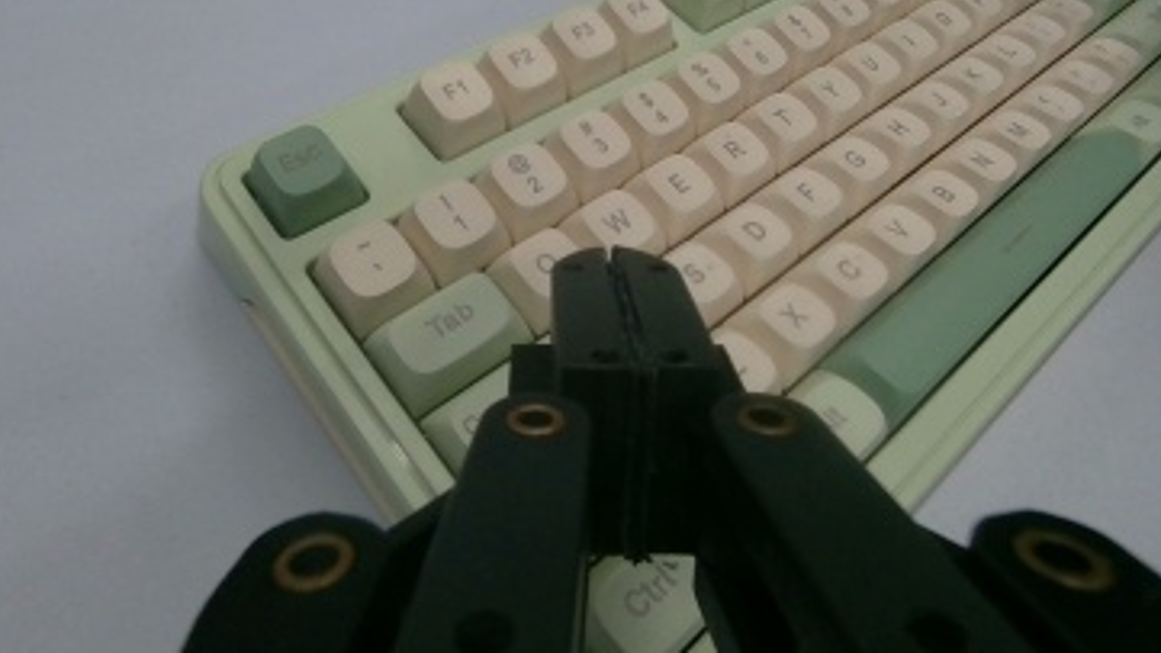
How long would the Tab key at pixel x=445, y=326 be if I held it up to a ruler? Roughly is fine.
1 inch
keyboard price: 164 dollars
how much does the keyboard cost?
the keyboard costs 164 dollars.
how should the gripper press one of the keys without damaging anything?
gently, with closed fingertips, straight down
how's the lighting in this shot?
fairly dim and soft
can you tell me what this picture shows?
a black robotic gripper is held over a green and cream keyboard sitting on a plain pale surface.
